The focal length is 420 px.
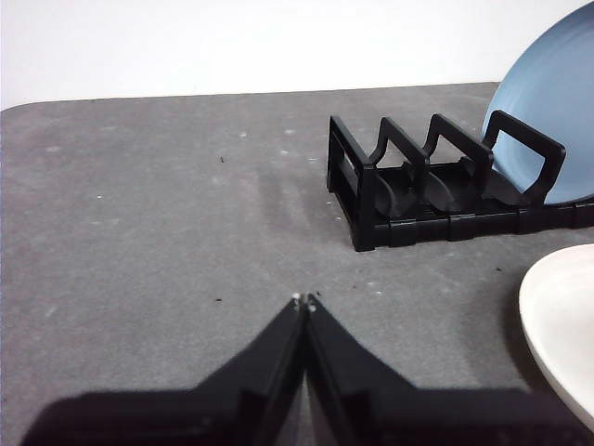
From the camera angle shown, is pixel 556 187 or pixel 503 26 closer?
pixel 556 187

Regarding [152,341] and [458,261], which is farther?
[458,261]

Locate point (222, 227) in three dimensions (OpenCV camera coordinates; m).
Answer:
(-0.074, 0.003, 0.381)

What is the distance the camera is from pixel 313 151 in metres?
0.527

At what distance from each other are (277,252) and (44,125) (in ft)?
1.504

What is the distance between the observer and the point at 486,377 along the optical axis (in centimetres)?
24.8

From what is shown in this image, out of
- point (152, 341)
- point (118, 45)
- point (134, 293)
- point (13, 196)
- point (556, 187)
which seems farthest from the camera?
point (118, 45)

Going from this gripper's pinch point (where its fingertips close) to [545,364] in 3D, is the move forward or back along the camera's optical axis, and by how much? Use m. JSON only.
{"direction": "forward", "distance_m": 0.087}

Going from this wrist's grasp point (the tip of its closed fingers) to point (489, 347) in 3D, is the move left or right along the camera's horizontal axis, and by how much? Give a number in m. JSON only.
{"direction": "right", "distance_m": 0.117}

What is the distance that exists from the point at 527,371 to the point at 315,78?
2.032ft

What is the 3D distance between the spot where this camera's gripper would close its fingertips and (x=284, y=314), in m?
0.020

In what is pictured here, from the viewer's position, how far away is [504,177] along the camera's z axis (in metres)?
0.409

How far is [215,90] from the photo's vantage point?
73.6cm

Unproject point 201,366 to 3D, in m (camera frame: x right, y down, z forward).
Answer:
(-0.061, 0.086, 0.254)

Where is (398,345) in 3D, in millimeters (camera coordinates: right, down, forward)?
(60, 77, 268)

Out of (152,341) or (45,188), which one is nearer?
(152,341)

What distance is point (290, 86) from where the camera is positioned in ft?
2.473

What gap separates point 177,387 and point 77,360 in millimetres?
68

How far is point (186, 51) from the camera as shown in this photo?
69.5 centimetres

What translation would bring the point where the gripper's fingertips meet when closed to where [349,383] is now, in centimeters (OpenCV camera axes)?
(0.9, 0.3, -5.3)

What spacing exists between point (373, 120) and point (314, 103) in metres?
0.119

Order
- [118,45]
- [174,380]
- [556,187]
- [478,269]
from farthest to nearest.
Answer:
[118,45], [556,187], [478,269], [174,380]

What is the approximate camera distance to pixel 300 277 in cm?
32.4

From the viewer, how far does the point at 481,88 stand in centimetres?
76.0

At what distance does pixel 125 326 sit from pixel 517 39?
813 millimetres

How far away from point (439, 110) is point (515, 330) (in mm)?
462

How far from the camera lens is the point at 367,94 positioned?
735 mm
